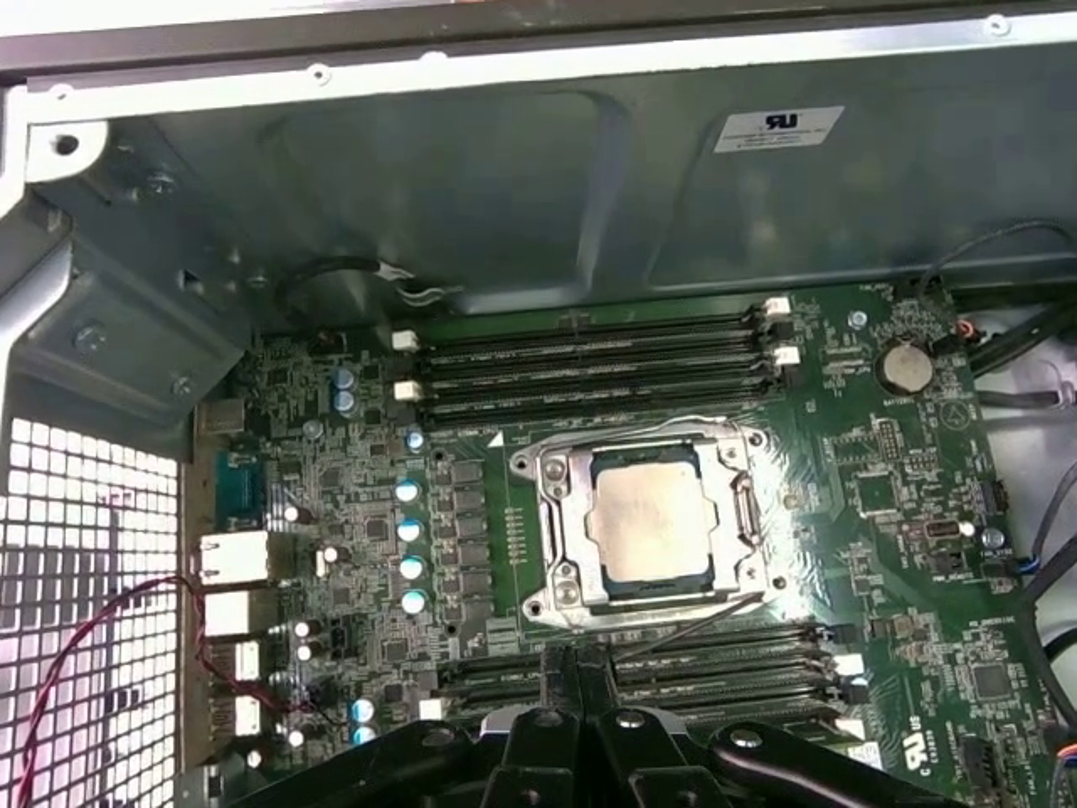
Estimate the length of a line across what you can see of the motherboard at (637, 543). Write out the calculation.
Physical size: about 30.3 cm
Edges: (204, 543), (1010, 543)
Apparent size = 1010 - 204 = 806 px
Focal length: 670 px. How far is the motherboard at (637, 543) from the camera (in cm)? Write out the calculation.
Distance = focal length * physical size / apparent size = 670 * 30.3 / 806 = 25.2 cm
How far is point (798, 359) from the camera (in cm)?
25.8
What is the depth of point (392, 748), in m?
0.103
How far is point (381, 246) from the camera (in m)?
0.221
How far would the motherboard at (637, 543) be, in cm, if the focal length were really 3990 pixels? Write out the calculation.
Distance = focal length * physical size / apparent size = 3990 * 30.3 / 806 = 150.0 cm
